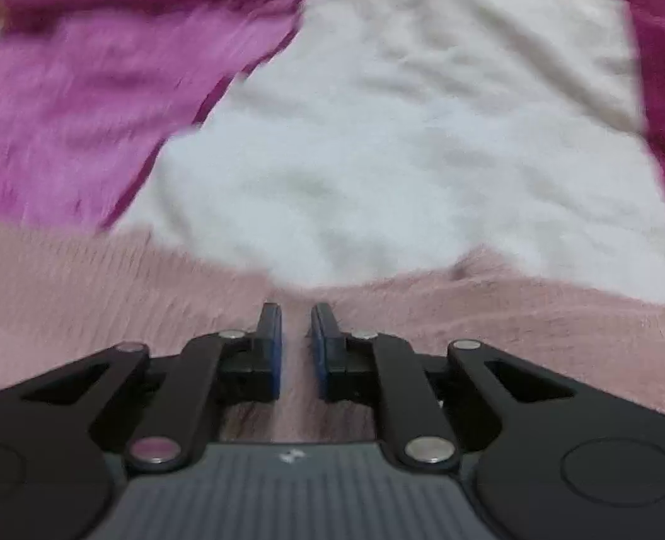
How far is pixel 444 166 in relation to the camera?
0.228 m

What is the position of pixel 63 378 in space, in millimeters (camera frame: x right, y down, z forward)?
(-48, 21, 74)

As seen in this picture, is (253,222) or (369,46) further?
(369,46)

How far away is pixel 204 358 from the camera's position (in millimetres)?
86

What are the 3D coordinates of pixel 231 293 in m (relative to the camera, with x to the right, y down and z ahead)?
(-0.035, 0.009, 0.162)

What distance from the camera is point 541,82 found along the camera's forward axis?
0.278 m

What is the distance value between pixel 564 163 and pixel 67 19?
1.628 ft

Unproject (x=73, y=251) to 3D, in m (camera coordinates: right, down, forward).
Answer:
(-0.117, -0.005, 0.190)

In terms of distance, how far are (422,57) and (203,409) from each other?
292 millimetres

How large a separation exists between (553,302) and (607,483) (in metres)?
0.101

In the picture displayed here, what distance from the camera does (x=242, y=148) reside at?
9.69 inches

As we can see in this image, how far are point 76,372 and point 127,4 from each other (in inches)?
17.84

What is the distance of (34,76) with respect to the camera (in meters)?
0.346

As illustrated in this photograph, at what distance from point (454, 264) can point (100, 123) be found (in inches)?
9.67

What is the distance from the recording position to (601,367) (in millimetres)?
137

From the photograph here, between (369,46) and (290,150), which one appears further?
(369,46)

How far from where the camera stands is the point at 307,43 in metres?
0.343

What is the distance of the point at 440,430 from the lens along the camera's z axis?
0.217 ft

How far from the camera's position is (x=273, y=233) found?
20.5 centimetres

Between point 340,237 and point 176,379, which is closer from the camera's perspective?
point 176,379

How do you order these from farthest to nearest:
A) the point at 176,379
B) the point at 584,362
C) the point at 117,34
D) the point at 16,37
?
1. the point at 16,37
2. the point at 117,34
3. the point at 584,362
4. the point at 176,379

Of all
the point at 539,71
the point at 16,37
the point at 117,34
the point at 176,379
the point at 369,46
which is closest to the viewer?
the point at 176,379

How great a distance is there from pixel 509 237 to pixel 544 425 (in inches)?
5.83
